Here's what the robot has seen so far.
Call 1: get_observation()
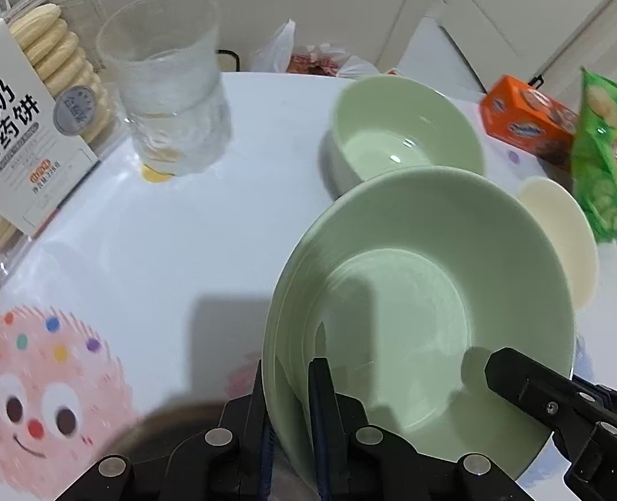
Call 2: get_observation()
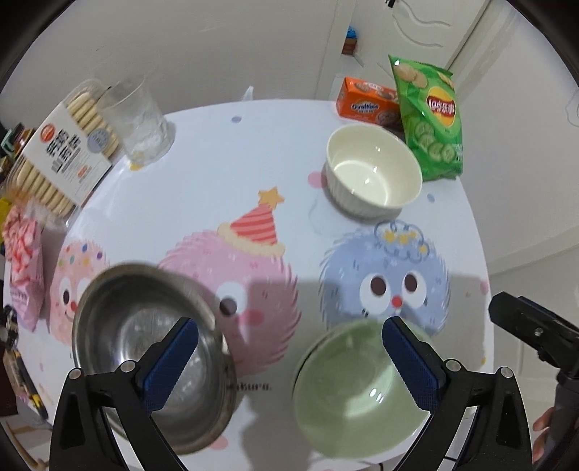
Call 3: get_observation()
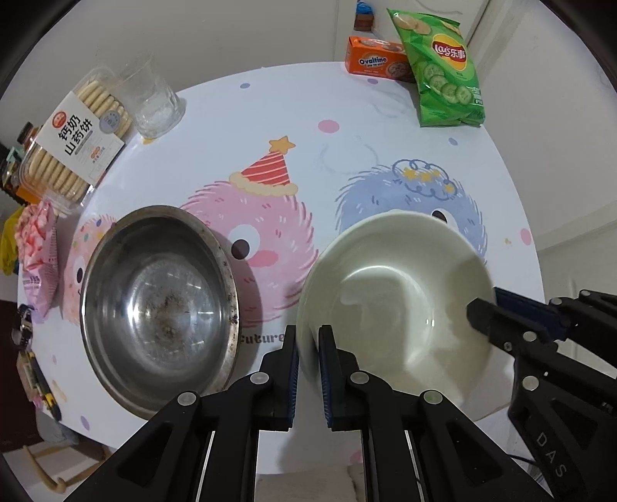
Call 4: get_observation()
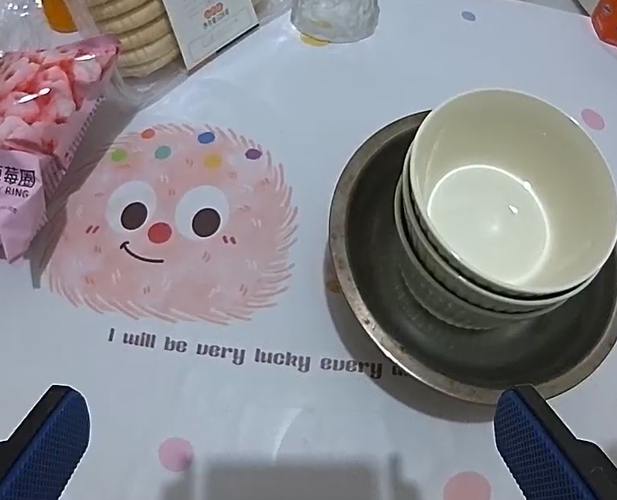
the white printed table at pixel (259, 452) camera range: 26 cm
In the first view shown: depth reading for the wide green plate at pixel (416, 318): 15 cm
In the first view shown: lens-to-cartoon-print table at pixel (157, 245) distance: 24 cm
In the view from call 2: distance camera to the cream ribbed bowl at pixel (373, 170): 27 cm
